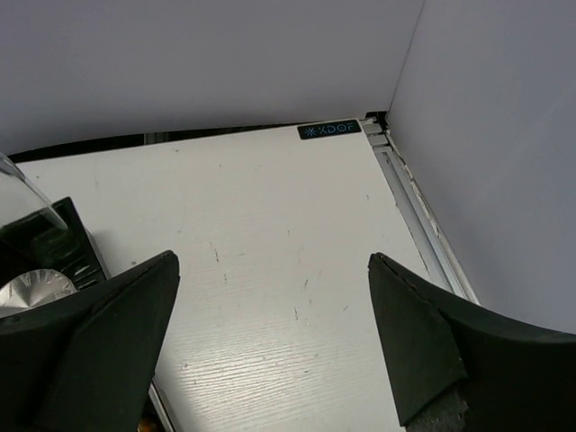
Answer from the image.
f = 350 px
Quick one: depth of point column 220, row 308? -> 17.5 inches.
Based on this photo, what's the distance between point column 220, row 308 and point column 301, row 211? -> 7.1 inches.
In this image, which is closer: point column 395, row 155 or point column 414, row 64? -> Point column 414, row 64.
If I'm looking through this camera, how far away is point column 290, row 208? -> 20.8 inches.
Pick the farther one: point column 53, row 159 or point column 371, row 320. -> Point column 53, row 159.
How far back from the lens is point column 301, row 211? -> 20.7 inches.
